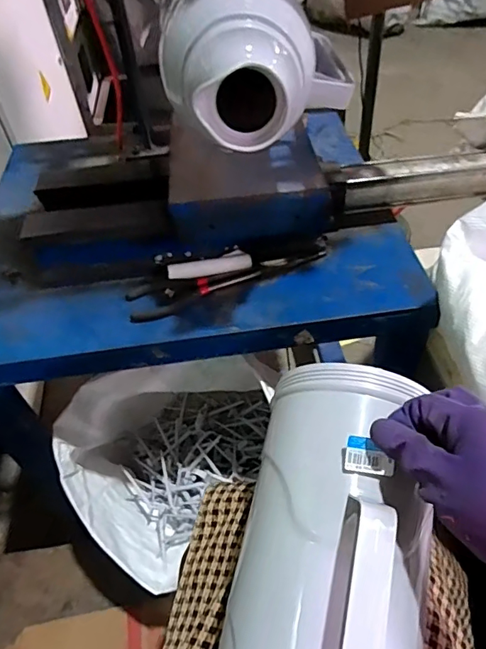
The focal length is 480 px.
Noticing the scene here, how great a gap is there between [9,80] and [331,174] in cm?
96.4

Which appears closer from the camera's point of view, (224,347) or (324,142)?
(224,347)

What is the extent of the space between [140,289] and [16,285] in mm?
177

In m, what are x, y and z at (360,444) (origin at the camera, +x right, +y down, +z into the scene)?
(0.085, 0.087, 0.339)

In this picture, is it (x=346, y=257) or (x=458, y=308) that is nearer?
(x=458, y=308)

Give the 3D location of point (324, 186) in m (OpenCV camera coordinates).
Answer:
(0.101, -0.169, 0.609)

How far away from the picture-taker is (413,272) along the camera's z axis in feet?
2.174

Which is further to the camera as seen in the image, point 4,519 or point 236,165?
point 4,519

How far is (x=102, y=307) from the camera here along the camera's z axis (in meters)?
0.653

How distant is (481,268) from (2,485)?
3.936 ft

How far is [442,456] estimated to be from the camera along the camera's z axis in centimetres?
29.0

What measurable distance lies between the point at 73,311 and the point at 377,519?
1.630ft

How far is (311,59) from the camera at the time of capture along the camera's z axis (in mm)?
470

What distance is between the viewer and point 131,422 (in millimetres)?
987

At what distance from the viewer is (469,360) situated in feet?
1.430

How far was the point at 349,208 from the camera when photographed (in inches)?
28.02

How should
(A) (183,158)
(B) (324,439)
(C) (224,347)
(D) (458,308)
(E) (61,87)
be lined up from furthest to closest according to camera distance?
(E) (61,87), (A) (183,158), (C) (224,347), (D) (458,308), (B) (324,439)

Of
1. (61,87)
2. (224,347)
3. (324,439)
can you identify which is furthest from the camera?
(61,87)

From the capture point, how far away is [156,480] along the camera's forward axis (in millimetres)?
871

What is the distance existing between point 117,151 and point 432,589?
878 millimetres

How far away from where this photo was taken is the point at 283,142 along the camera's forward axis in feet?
2.298

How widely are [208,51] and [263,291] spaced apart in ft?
0.968

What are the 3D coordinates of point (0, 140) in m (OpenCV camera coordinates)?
(-0.593, -0.446, 1.278)
